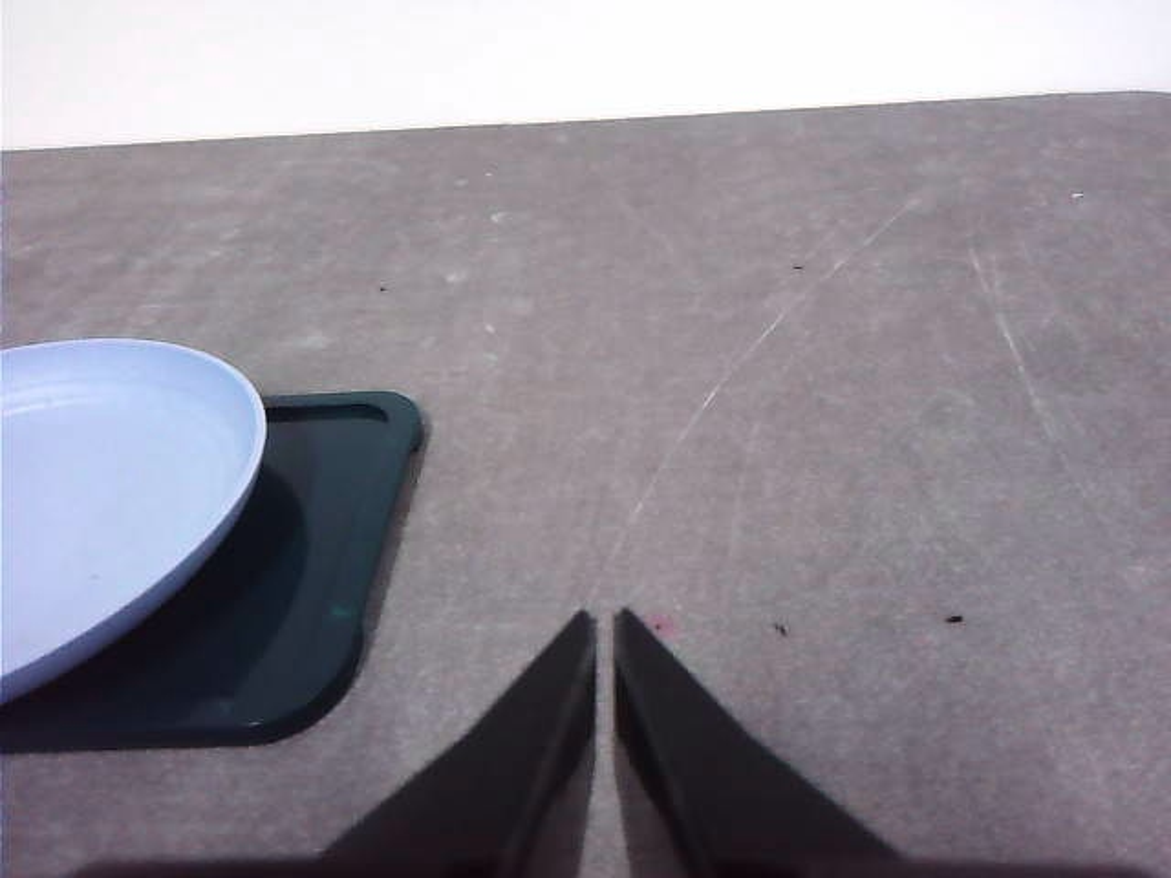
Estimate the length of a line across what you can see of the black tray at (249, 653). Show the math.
Real size: about 15.1 cm
Edges: (132, 746), (418, 415)
Apparent size = sqrt((418 - 132)^2 + (746 - 415)^2) = 437 px
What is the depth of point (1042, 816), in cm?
20.3
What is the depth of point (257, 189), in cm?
57.5
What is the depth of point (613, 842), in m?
0.20
